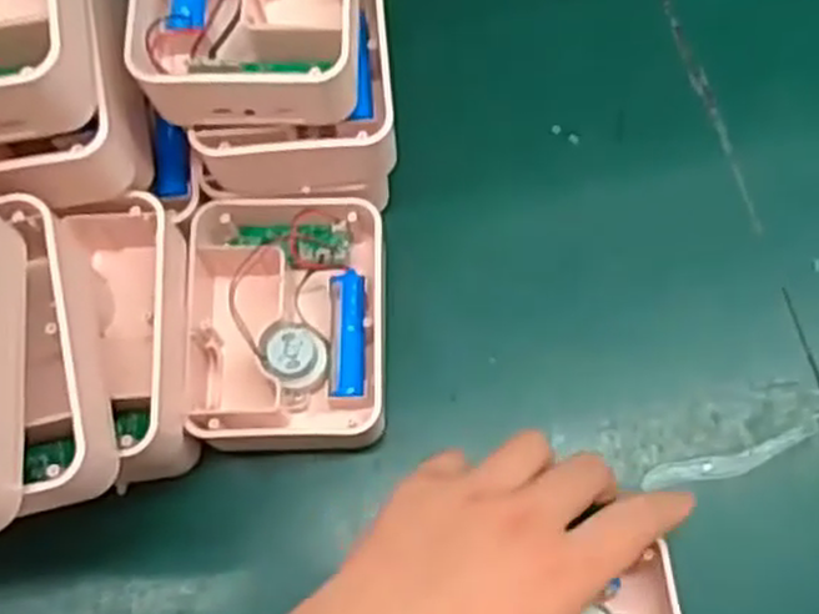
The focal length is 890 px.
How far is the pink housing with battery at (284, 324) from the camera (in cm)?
46.8
